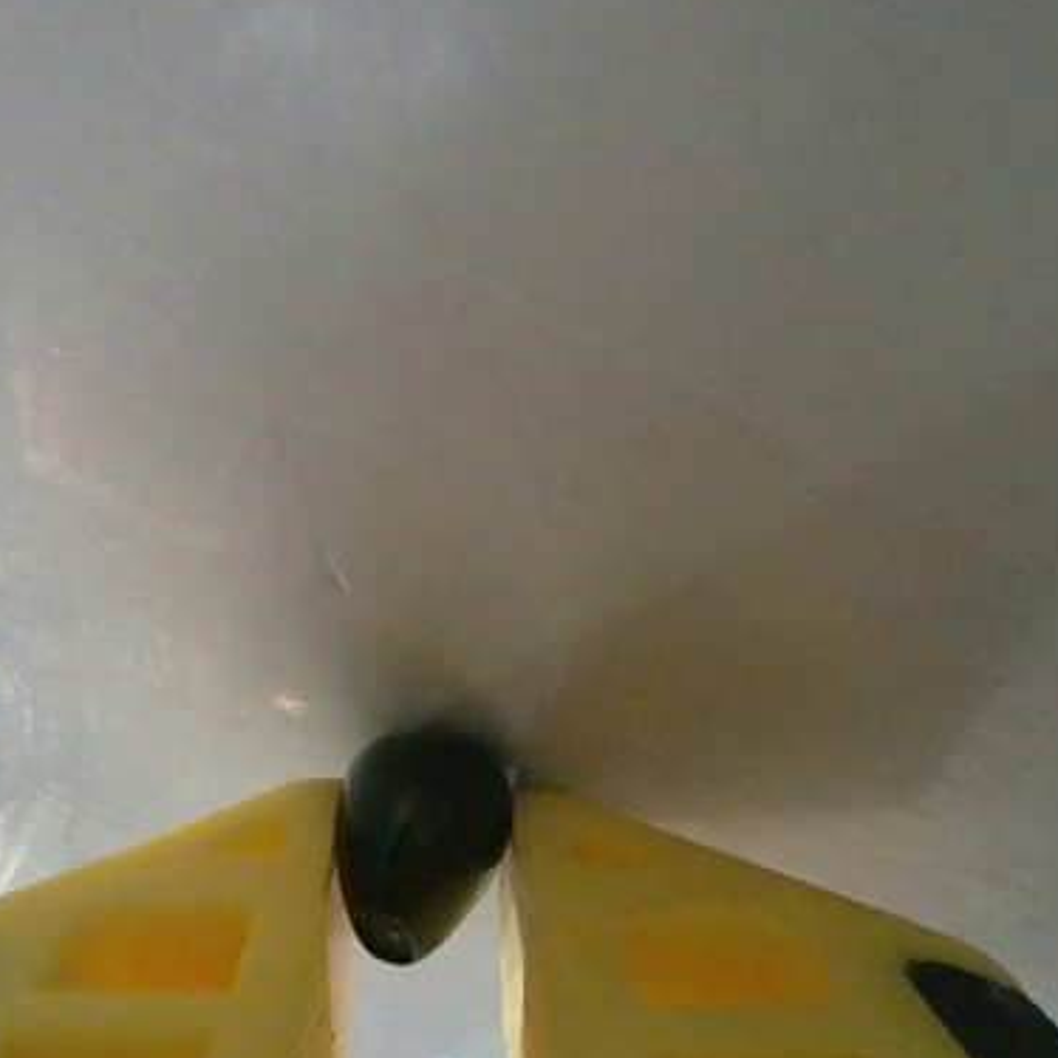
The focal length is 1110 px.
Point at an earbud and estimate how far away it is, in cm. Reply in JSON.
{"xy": [422, 813], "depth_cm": 8.1}
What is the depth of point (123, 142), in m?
0.059
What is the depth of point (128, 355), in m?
0.071
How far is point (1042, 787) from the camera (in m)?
0.067
